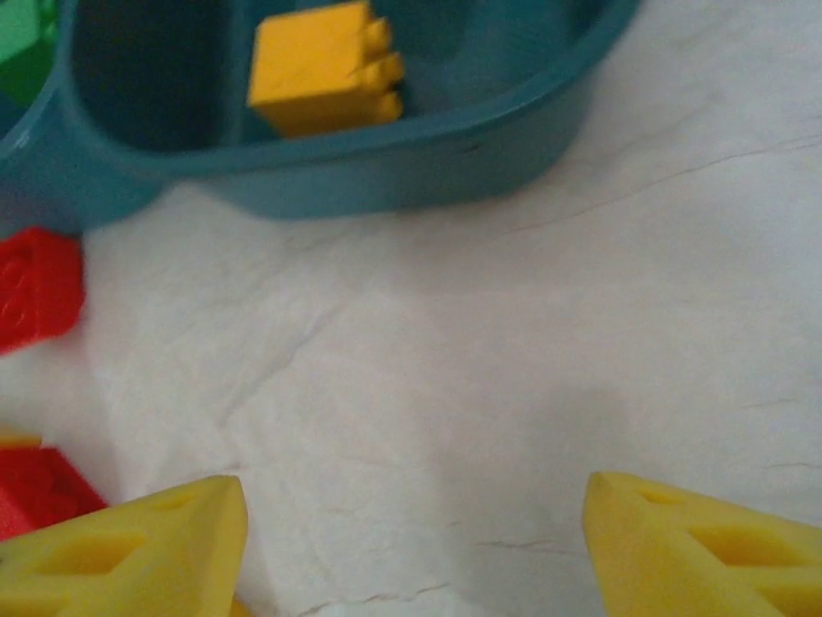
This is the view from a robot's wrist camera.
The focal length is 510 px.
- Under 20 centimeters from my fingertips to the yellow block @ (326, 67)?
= Yes.
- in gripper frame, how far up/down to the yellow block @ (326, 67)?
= Up by 7.1 centimeters.
